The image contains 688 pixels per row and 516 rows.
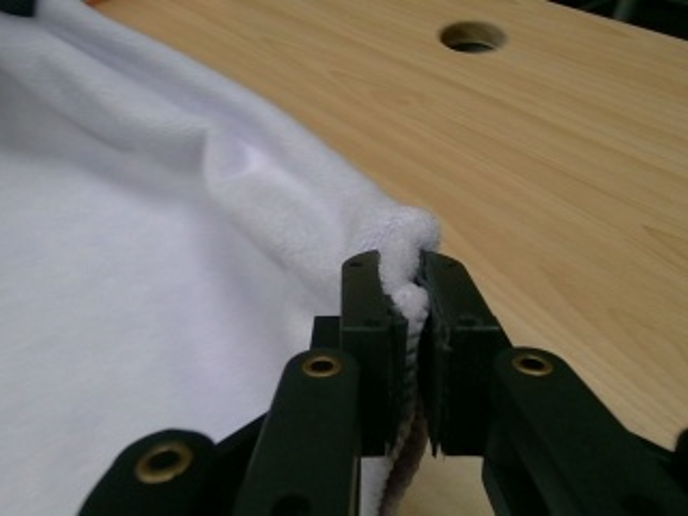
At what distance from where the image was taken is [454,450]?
0.262ft

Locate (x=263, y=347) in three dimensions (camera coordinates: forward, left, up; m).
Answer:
(0.186, 0.032, -0.035)

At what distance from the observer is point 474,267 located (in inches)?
8.36

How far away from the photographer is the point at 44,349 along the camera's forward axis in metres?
0.20

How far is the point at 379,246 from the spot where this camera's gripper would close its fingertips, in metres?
0.01

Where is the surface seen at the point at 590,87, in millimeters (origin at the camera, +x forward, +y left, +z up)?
(293, -158, 110)

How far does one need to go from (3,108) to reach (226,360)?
0.734 feet

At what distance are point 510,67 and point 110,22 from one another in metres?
0.24

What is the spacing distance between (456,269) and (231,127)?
0.15m

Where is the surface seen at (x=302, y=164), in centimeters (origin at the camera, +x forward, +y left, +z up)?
(18.7, 1.7, 3.7)

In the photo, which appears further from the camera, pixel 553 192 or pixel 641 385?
pixel 553 192

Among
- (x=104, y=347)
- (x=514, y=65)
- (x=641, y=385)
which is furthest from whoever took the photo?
(x=514, y=65)

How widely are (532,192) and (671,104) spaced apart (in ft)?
0.41

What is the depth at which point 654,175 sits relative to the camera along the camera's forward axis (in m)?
0.24

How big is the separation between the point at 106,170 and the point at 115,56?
0.193ft

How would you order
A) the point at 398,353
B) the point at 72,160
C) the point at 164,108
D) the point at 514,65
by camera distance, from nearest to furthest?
the point at 398,353, the point at 164,108, the point at 72,160, the point at 514,65

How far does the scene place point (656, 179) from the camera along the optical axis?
241 mm

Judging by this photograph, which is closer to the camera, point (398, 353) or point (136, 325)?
point (398, 353)

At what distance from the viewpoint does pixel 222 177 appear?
0.666 ft

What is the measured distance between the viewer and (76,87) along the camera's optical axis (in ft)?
0.79

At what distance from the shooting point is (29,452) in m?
0.17

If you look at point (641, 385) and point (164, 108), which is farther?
point (164, 108)

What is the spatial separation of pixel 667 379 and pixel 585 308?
3.9cm

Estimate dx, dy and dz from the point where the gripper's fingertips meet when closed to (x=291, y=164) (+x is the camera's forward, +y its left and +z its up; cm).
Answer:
(7.8, 3.4, 4.6)

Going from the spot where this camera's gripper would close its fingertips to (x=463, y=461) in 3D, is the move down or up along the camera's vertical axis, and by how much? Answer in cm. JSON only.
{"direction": "down", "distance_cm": 6.4}

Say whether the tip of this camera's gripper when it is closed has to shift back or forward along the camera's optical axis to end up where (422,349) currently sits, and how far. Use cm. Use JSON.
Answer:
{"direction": "back", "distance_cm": 2.1}

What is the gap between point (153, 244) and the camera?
0.23 metres
